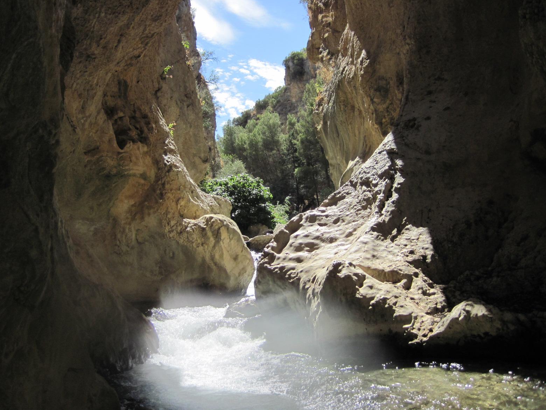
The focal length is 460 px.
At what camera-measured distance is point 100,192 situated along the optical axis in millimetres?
8048

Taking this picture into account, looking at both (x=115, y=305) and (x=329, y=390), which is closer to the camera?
(x=329, y=390)

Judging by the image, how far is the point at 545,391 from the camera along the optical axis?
325cm

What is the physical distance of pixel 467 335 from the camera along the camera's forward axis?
3.93 meters

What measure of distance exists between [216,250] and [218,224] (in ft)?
1.88

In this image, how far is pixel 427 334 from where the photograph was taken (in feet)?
13.4

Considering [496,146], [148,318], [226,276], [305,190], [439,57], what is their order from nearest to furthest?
1. [496,146]
2. [439,57]
3. [148,318]
4. [226,276]
5. [305,190]

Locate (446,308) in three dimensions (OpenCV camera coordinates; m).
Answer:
(1.63, 0.97, 4.31)

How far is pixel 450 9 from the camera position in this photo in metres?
6.29

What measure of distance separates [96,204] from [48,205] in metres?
5.19

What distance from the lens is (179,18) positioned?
2466cm

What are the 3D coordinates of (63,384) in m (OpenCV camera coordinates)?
(-1.47, 1.26, 3.23)

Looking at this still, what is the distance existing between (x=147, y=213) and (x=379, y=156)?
16.3ft

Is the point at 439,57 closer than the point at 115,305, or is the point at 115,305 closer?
the point at 115,305

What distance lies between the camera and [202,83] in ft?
77.8

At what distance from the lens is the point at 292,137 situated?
40.4 m

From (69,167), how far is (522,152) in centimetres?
616

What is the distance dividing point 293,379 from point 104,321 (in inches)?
84.7

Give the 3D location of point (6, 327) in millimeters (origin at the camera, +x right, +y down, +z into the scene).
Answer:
(-1514, 692, 2608)

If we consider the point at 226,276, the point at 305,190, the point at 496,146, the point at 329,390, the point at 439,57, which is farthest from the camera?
the point at 305,190

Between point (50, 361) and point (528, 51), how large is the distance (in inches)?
180

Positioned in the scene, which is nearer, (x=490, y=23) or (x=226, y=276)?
(x=490, y=23)

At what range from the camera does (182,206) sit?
9623mm
